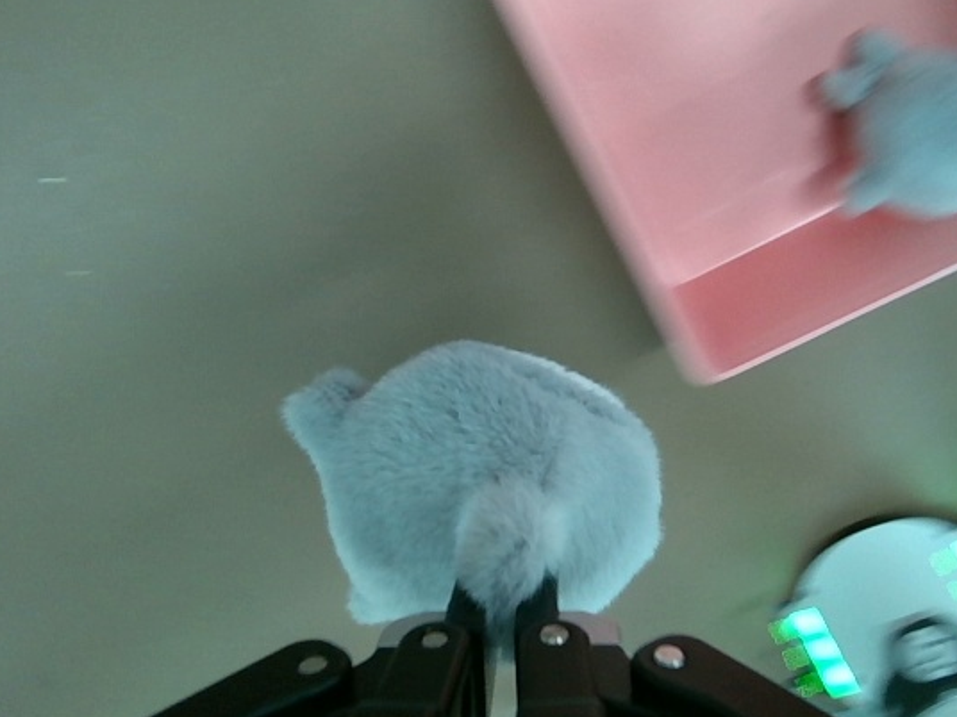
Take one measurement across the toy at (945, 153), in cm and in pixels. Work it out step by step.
Physical size ≈ 8.6 cm
Endpoints: (941, 216), (953, 52)
Apparent size = sqrt((953 - 941)^2 + (216 - 52)^2) = 164 px
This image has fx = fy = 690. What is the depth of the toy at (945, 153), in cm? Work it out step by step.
Distance from the camera = focal length * physical size / apparent size = 690 * 8.6 / 164 = 36.2 cm
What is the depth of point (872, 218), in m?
0.42
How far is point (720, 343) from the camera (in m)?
0.40
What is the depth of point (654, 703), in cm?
10.5
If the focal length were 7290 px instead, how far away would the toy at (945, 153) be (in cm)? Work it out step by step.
Distance from the camera = focal length * physical size / apparent size = 7290 * 8.6 / 164 = 382.3 cm
